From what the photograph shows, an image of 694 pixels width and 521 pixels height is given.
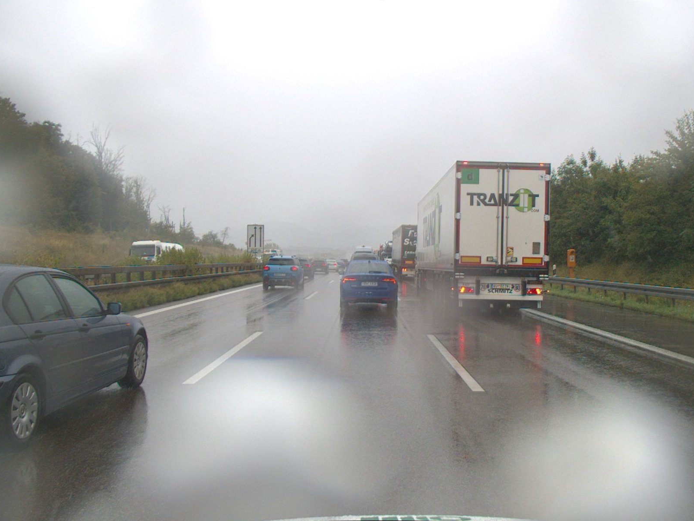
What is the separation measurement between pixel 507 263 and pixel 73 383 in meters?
14.2

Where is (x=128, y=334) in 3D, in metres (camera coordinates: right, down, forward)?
(-2.41, 0.78, 7.84)

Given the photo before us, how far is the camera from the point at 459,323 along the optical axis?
61.6 ft

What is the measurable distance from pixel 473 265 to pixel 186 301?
9.86 meters

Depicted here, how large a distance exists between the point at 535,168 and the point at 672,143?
662 inches

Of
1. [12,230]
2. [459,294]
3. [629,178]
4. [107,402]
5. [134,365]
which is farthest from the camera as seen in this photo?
[12,230]

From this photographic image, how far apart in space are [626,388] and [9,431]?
663 cm

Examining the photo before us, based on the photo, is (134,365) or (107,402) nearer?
(107,402)

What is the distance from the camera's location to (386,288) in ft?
66.5

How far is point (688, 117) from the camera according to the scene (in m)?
31.6

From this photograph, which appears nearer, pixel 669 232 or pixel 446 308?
pixel 446 308

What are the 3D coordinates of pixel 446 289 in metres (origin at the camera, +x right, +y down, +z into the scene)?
(2.70, 0.76, 18.82)

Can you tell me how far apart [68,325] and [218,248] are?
47.2 m

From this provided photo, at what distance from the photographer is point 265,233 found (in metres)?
53.1

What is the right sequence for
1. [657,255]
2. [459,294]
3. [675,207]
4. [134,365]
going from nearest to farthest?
1. [134,365]
2. [459,294]
3. [675,207]
4. [657,255]

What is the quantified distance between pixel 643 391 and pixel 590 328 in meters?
7.83

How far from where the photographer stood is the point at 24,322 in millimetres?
6068

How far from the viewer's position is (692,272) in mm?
27538

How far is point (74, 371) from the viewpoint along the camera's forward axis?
21.0ft

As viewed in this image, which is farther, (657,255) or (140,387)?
(657,255)

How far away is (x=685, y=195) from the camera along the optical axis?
28963 mm

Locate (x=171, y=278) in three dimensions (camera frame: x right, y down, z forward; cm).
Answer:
(-646, 61, 2612)

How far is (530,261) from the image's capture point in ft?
61.5
